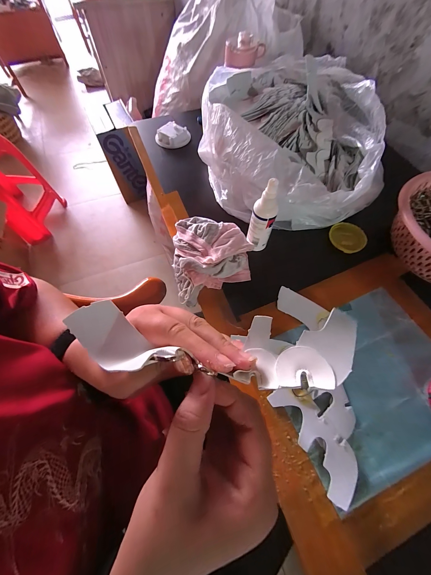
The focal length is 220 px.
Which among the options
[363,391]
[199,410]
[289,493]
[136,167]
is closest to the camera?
[199,410]

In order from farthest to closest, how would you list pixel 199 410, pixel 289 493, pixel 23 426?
pixel 289 493
pixel 23 426
pixel 199 410

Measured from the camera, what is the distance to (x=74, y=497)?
17.5 cm

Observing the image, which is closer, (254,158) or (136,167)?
(254,158)

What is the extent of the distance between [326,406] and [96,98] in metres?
2.96

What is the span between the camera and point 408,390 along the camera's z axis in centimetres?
29.2

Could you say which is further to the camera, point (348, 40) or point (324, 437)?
point (348, 40)

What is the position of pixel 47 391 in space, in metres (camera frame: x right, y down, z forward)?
(-0.148, 0.092, 0.193)

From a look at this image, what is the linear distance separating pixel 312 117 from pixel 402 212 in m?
0.24

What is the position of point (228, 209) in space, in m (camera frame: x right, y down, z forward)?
(0.026, -0.152, 0.425)

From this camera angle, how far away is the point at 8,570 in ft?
0.43

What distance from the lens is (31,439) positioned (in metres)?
0.17

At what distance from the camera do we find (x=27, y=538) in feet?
0.47

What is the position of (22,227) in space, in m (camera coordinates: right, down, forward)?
(-1.014, -0.313, 1.149)

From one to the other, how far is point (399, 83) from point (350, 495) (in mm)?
772

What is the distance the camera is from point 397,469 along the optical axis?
25.1 cm

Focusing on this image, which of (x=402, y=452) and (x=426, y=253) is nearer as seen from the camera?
(x=402, y=452)

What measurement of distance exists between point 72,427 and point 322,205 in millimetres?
440

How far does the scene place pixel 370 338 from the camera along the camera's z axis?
0.33 m

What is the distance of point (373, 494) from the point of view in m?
0.24

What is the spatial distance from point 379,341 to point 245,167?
0.36m

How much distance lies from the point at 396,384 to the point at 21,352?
43.6 centimetres

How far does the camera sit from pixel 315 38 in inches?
24.15
